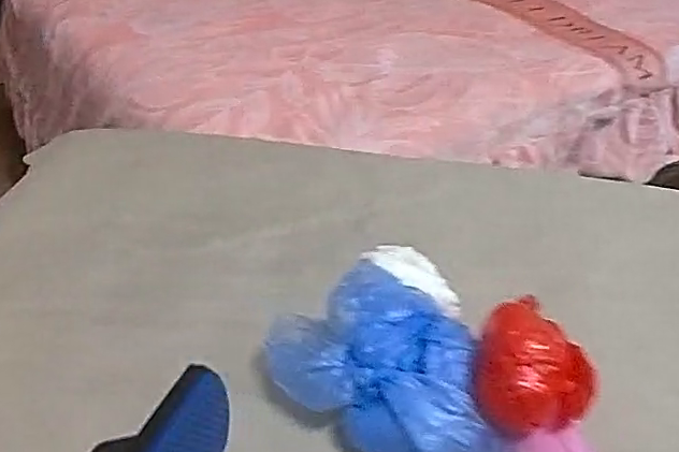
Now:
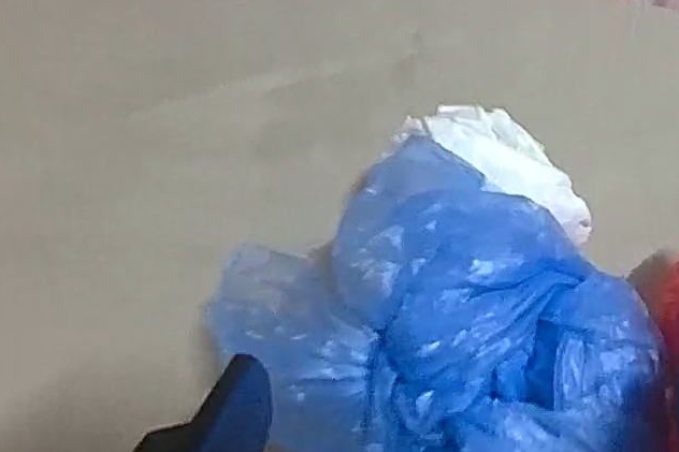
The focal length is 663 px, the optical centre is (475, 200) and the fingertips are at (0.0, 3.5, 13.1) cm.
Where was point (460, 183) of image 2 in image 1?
[384, 280]
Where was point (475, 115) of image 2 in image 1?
[396, 250]
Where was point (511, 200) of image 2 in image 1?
[407, 288]
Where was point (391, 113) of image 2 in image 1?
[353, 249]
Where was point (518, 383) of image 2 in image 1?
[409, 364]
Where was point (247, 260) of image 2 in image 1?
[284, 319]
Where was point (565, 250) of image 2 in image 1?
[432, 310]
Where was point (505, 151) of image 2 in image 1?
[410, 268]
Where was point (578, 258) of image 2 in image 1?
[439, 313]
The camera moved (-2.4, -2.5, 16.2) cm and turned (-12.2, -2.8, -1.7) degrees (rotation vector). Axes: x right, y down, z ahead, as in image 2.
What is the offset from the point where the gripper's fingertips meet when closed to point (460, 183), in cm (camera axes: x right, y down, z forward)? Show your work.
Match in image 1: (384, 280)
Lens distortion: small
With the camera's turn undone = (384, 280) rotated by (12.2, 2.8, 1.7) degrees = (417, 136)
Parallax in y = 136 - 183 = -47 px
Pixels from centre = 136 - 200 = -64 px
Depth = (focal length × move down - pixels from centre × move ahead) / parallax = (663 × (-2.5) - (-64) × 16.2) / (-47) = (-1657.5 - (-1036.8)) / (-47) = -620.7 / (-47) = 13.2 cm
Right of the camera = (x - centre x) × depth / focal length = (460 - 475) × 13.2 / 663 = -0.3 cm
Down from the camera = (y - centre y) × depth / focal length = (183 - 200) × 13.2 / 663 = -0.3 cm
From the fingertips = (right, down, depth) - fingertips = (-0.3, -0.3, 13.2) - (0.0, 3.5, 13.1) = (-0.3, -3.8, 0.1) cm
Between the fingers? no
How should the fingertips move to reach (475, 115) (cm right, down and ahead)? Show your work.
Match in image 1: (396, 250)
Lens distortion: small
With the camera's turn undone = (396, 250) rotated by (12.2, 2.8, 1.7) degrees = (429, 106)
Parallax in x = 429 - 475 = -46 px
Pixels from centre = 429 - 475 = -46 px
Depth = (focal length × move right - pixels from centre × move ahead) / parallax = (663 × (-2.4) - (-46) × 16.2) / (-46) = (-1591.2 - (-745.2)) / (-46) = -846 / (-46) = 18.4 cm
Right of the camera = (x - centre x) × depth / focal length = (475 - 475) × 18.4 / 663 = 0.0 cm
Down from the camera = (y - centre y) × depth / focal length = (115 - 200) × 18.4 / 663 = -2.4 cm
From the fingertips = (right, down, depth) - fingertips = (0.0, -2.4, 18.4) - (0.0, 3.5, 13.1) = (0.0, -5.9, 5.3) cm
Between the fingers? no
